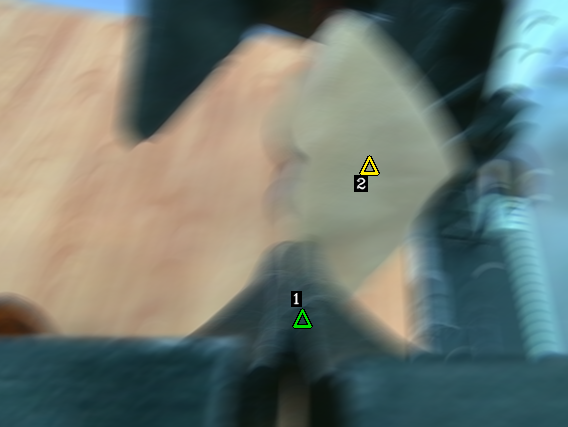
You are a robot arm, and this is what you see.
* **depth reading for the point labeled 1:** 0.088 metres.
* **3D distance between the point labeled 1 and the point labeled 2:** 0.056 metres.
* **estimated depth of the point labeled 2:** 0.128 metres.
